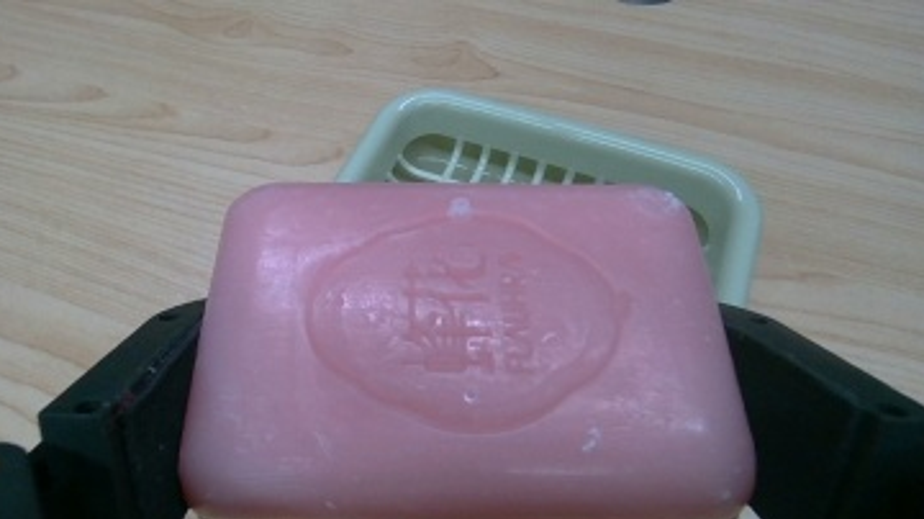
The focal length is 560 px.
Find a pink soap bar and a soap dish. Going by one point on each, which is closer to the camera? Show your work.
Pink soap bar: pixel (463, 376), depth: about 7.2 cm
Soap dish: pixel (447, 134), depth: about 19.1 cm
Compare the depths: 7.2 < 19.1
Answer: pink soap bar
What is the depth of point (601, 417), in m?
0.070
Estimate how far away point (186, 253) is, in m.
0.203
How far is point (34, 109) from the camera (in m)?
0.245
